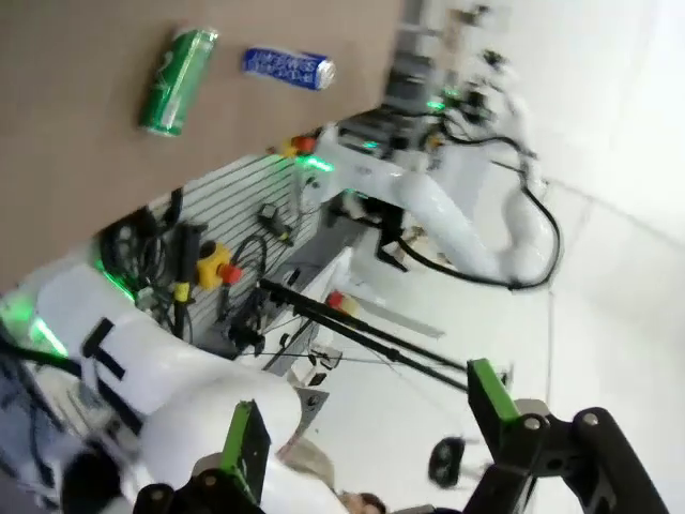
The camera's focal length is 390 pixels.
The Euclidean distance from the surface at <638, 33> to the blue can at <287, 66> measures 15.0 feet.
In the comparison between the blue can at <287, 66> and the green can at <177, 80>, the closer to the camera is the green can.
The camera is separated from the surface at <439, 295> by 12.9 feet.
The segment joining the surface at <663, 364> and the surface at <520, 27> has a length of 14.0 feet.
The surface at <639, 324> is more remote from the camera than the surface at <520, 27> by 2.2 feet.
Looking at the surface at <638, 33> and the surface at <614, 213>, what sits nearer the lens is the surface at <638, 33>.
